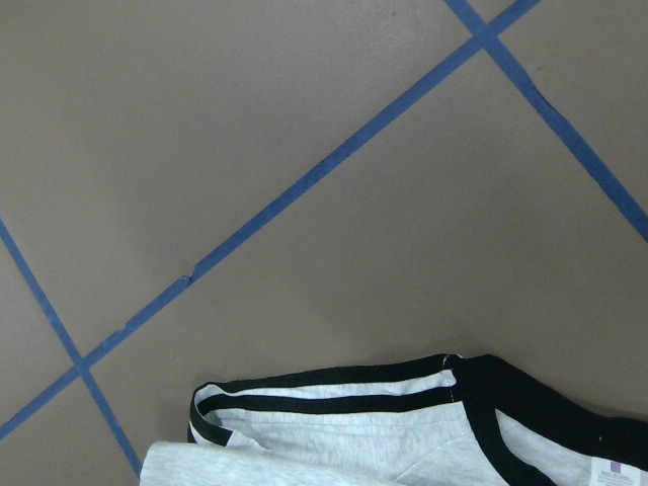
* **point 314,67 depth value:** 12.9 inches.
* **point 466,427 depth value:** 11.6 inches.
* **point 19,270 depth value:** 15.8 inches.
